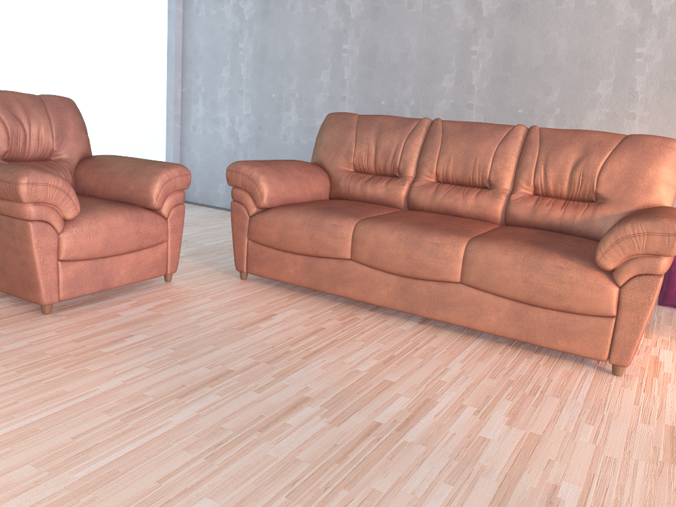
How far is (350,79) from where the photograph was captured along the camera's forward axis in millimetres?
4642

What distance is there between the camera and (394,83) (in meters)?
4.46

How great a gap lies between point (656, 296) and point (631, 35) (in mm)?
2159

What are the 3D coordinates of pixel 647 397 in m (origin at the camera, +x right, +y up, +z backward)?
(1.15, -0.53, -2.17)

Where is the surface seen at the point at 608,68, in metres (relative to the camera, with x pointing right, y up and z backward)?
(1.72, 1.17, -3.71)

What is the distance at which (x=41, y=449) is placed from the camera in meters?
1.55

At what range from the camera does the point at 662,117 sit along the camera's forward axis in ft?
11.8

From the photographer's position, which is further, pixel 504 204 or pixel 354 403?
pixel 504 204

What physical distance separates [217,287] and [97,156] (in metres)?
1.02

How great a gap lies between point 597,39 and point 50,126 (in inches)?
129

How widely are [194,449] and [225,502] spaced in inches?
9.7

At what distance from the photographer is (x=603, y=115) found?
377cm

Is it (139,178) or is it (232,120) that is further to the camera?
(232,120)

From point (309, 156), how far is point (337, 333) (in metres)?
2.66

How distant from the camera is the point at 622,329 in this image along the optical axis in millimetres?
2284

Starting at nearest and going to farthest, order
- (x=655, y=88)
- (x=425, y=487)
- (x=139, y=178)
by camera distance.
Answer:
(x=425, y=487)
(x=139, y=178)
(x=655, y=88)

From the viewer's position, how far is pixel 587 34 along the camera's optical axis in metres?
3.74

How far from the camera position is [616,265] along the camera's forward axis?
2265mm

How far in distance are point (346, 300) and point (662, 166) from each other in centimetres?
166

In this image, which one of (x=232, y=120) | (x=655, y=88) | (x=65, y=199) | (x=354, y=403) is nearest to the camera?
(x=354, y=403)

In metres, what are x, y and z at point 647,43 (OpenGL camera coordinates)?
(1.90, 1.28, -3.59)

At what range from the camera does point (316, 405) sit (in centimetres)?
191

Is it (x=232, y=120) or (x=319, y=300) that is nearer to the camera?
(x=319, y=300)
